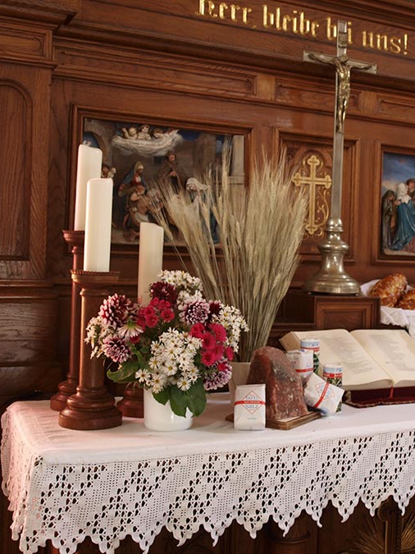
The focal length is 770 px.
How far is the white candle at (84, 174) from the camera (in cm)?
278.9
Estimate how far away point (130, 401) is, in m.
2.766
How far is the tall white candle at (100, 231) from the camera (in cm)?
255.7
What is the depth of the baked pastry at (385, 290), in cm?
407.0
